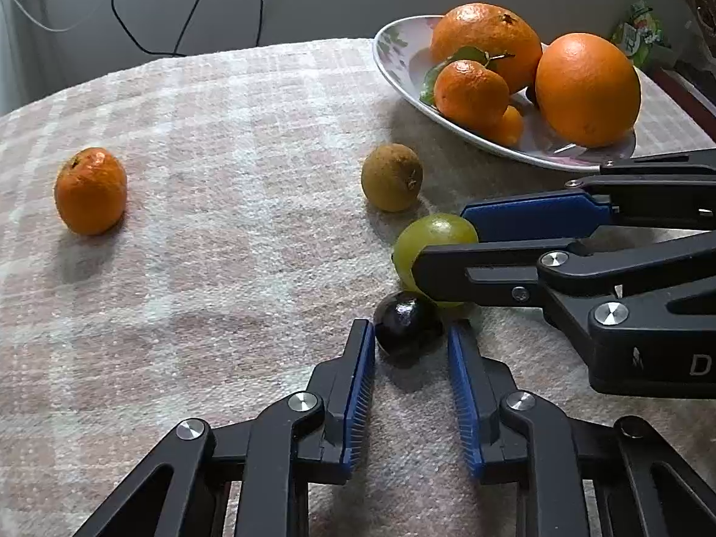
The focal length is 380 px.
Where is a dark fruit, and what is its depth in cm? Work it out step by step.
Pixel: (406, 320)
Edge pixels: (388, 296), (423, 349)
Span in pixels = sqrt((423 - 388)^2 + (349 - 296)^2) = 64 px
True span ≈ 2.2 cm
Depth = focal length * true span / span in pixels = 380 * 2.2 / 64 = 13.1 cm
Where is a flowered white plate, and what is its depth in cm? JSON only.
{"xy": [400, 47], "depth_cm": 22.4}
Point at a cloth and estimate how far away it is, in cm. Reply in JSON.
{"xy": [227, 284], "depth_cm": 13.2}
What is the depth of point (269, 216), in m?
0.155
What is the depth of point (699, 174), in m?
0.109
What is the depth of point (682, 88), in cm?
68.6
